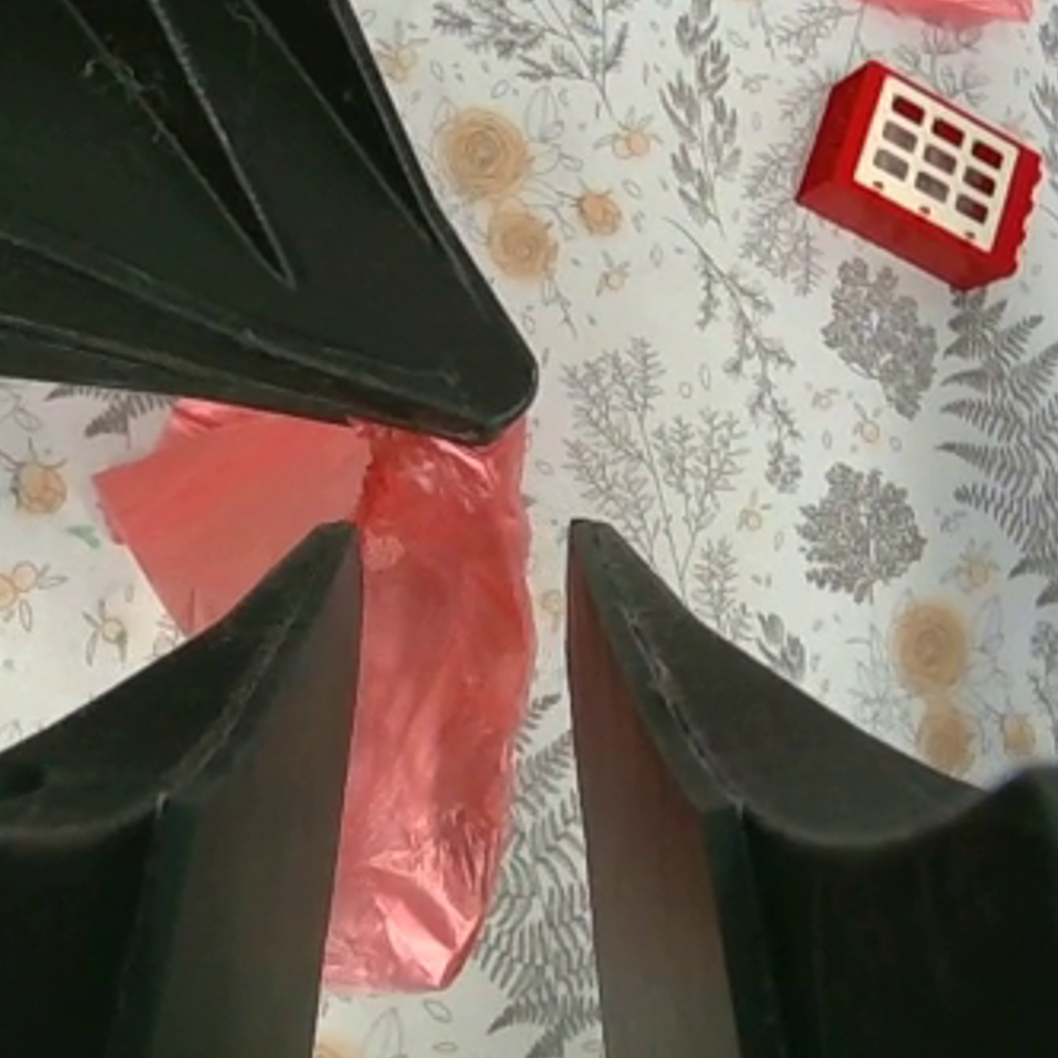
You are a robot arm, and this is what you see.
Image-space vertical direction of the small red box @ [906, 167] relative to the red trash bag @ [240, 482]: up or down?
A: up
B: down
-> A
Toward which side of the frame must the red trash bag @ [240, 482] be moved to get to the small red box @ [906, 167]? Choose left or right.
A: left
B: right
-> B
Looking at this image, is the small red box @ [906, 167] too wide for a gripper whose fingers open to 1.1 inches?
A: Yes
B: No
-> A
